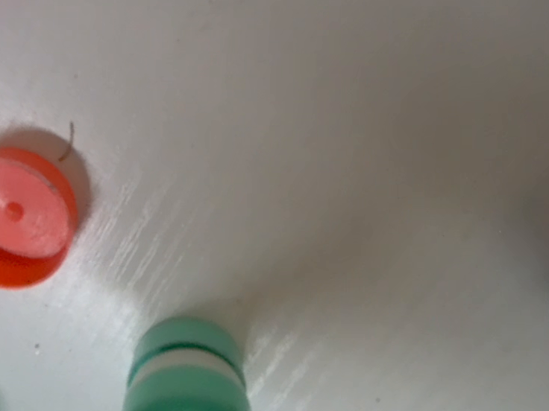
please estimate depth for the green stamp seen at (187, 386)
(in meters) Close to 0.092 m.
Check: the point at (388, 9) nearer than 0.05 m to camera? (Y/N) N
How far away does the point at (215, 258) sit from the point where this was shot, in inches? That's 4.2 in.
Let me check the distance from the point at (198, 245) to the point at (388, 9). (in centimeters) It's about 5.5 cm.
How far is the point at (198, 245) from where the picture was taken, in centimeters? Its depth is about 10.4 cm.
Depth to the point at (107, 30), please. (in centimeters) The depth is 8.5 cm.
